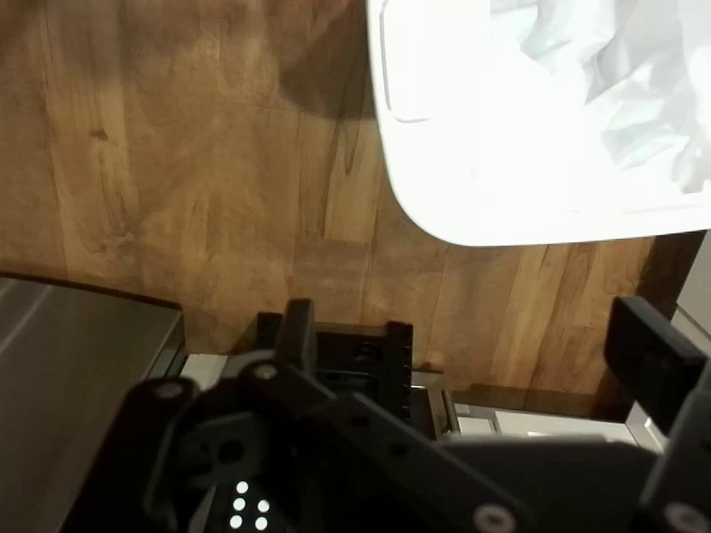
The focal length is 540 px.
- How far is the surface at [169, 199] from me, looking through this camera in mm? Leave out the unit.
= 1054
- Is the surface at [201, 164] more than 500 mm from where the picture was taken?
= yep
- what depth is the surface at [378, 161] at
I need it in mm. Leave out the unit.
= 1020
- which one is more distant the surface at [451, 447] or the surface at [378, 263]
= surface at [378, 263]
